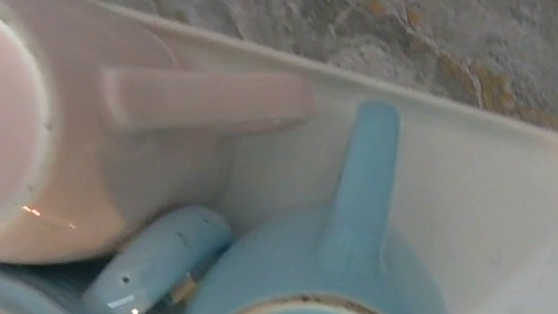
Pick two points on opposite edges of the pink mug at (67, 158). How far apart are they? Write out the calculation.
Real size ≈ 6.6 cm
Opposite edges: (47, 262), (98, 6)
Size in pixels = √((98 - 47)² + (262 - 6)²) = 261 px
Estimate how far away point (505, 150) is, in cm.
19.4
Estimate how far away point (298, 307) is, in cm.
10.2
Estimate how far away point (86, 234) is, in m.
0.124
